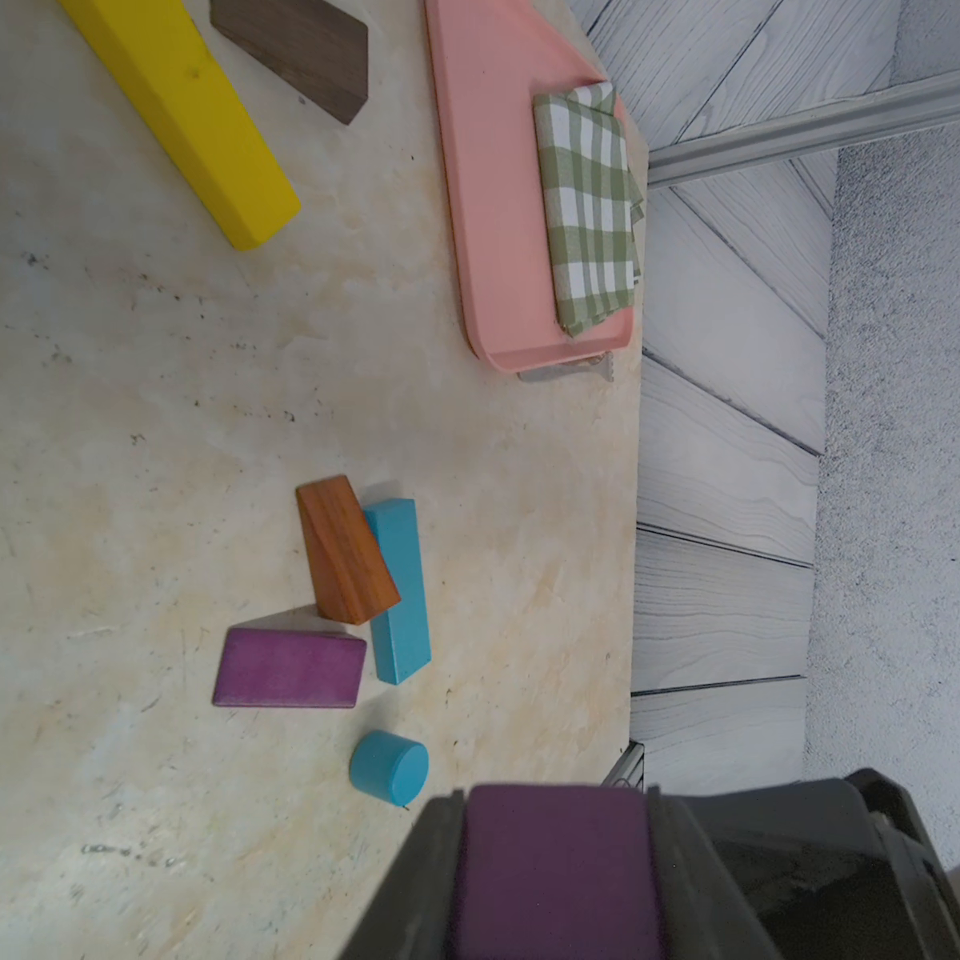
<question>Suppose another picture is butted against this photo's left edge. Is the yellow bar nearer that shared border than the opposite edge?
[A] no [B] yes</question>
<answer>[B] yes</answer>
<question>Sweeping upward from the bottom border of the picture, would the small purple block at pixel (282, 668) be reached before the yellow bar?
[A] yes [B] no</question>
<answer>[A] yes</answer>
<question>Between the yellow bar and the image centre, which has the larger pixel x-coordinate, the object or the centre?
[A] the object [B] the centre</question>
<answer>[B] the centre</answer>
